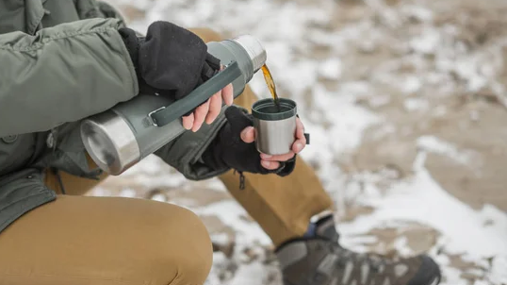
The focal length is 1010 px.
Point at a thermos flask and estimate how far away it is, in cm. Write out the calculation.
Position in the image: (164, 112)
Edges: (90, 156), (262, 48)
Apparent size = √((262 − 90)² + (156 − 48)²) = 203 px
Real size ≈ 29.4 cm
Depth = focal length × real size ÷ apparent size = 1010 × 29.4 ÷ 203 = 146.3 cm
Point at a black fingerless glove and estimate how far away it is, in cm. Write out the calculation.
Position in the image: (170, 59)
Edges: (119, 31), (213, 75)
Apparent size = √((213 − 119)² + (75 − 31)²) = 104 px
Real size ≈ 14.8 cm
Depth = focal length × real size ÷ apparent size = 1010 × 14.8 ÷ 104 = 143.7 cm
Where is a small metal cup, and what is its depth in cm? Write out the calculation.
Position in the image: (274, 125)
Edges: (272, 99), (274, 154)
Apparent size = √((274 − 272)² + (154 − 99)²) = 55 px
Real size ≈ 8.9 cm
Depth = focal length × real size ÷ apparent size = 1010 × 8.9 ÷ 55 = 163.4 cm
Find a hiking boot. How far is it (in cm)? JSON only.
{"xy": [350, 274], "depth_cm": 188.8}
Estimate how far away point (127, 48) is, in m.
1.451
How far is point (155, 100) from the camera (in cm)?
148.2
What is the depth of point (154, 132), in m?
1.482
